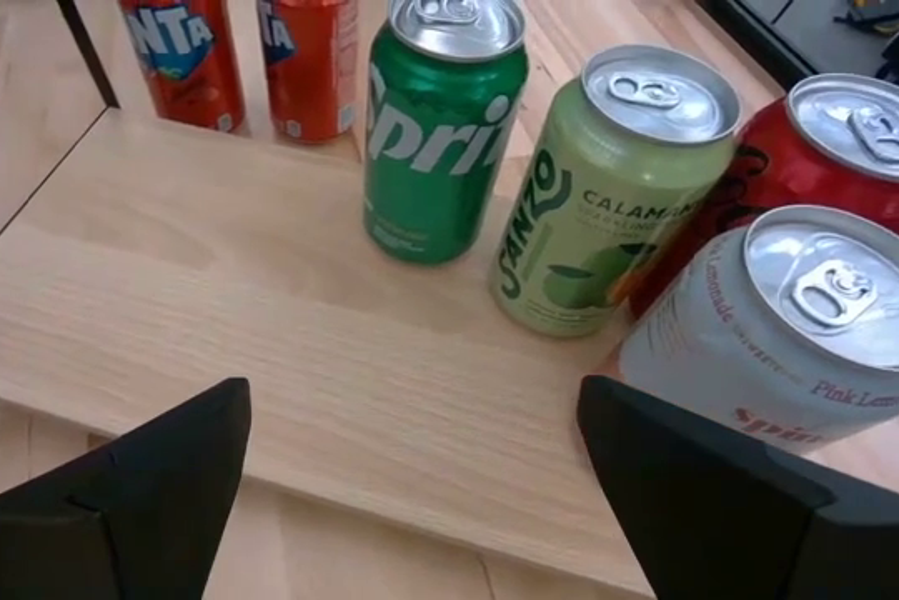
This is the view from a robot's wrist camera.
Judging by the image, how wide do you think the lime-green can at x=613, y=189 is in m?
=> 0.062m.
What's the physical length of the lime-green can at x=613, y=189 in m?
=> 0.130m.
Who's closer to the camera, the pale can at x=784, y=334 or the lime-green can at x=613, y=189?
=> The pale can.
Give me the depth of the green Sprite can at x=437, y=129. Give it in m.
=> 0.214m.
